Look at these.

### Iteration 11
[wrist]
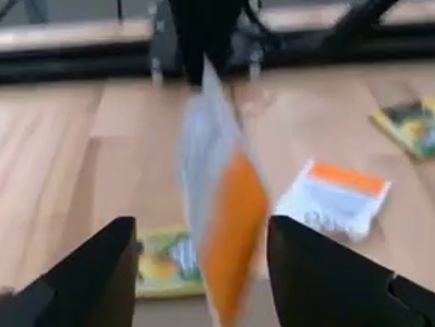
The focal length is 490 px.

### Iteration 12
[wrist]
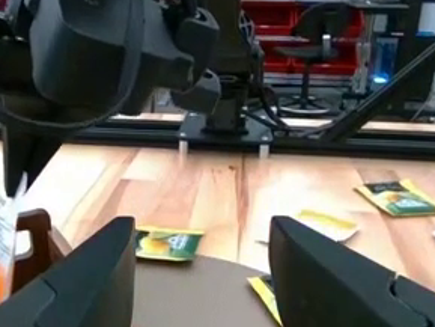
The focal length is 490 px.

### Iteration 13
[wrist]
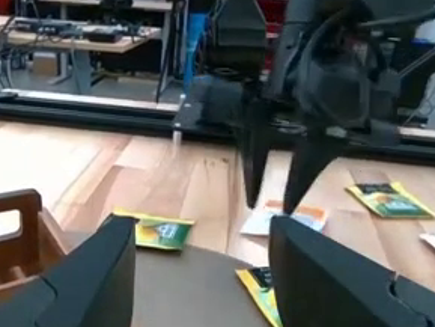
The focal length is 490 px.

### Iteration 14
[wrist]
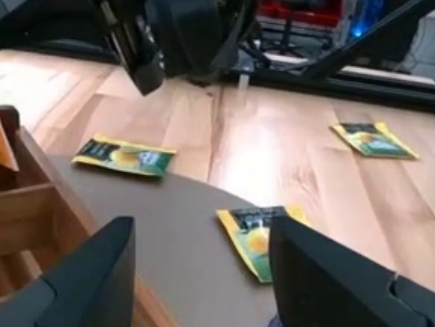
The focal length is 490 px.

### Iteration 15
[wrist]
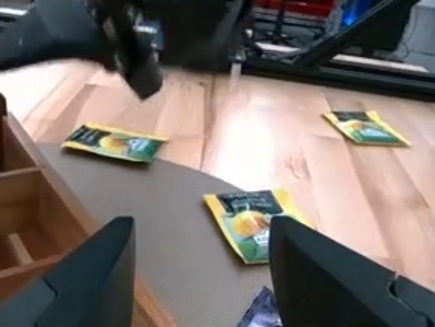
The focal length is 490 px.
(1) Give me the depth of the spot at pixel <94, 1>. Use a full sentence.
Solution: Relative to the camera, the spot at pixel <94, 1> sits at a depth of 25.4 cm.
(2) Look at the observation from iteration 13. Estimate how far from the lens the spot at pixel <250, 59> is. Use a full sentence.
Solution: Judging by eye, the spot at pixel <250, 59> is 61.1 cm from the camera.
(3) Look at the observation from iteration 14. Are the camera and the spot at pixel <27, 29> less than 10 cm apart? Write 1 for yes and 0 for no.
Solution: 0
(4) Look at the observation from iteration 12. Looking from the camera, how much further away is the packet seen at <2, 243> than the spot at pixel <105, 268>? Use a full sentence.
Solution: Depth-wise, the packet seen at <2, 243> exceeds the spot at pixel <105, 268> by 18.8 cm.
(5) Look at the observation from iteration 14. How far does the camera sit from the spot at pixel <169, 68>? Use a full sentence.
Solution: The image puts the spot at pixel <169, 68> at a depth of 24.5 cm.
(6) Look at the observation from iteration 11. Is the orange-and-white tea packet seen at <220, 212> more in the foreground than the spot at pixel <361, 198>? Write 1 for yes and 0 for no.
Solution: 1
